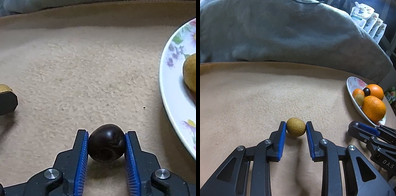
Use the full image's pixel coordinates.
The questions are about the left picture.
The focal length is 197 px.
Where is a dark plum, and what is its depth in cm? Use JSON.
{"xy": [106, 142], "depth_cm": 11.2}
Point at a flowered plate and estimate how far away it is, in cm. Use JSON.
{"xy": [176, 90], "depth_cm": 12.7}
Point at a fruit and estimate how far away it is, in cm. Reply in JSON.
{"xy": [1, 88], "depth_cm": 16.8}
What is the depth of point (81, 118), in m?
0.158
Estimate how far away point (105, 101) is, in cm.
16.3
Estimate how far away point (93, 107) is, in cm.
16.2
